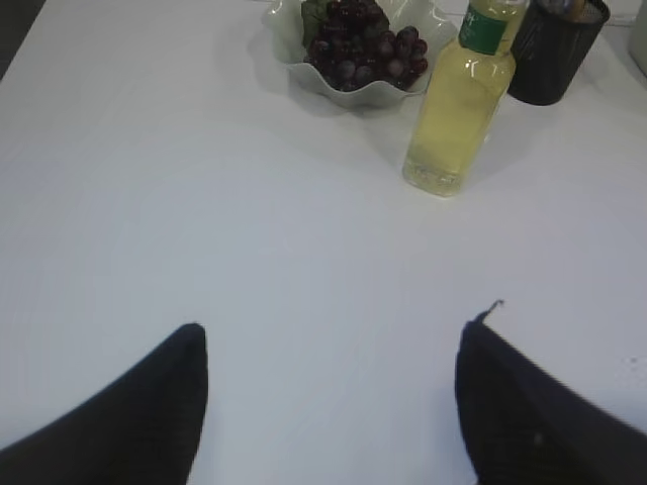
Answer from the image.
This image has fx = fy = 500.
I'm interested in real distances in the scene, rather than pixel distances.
The segment joining the spot at pixel 634,196 and the spot at pixel 144,173 has a length of 19 inches.
The segment joining the spot at pixel 550,423 and the spot at pixel 270,72 has a length of 21 inches.
The segment joining the spot at pixel 314,21 and the spot at pixel 177,274 has a length of 13 inches.
When the spot at pixel 144,173 and the spot at pixel 177,274 are compared by camera distance, the farther is the spot at pixel 144,173.
The camera's distance to the spot at pixel 270,72 comes out to 22 inches.
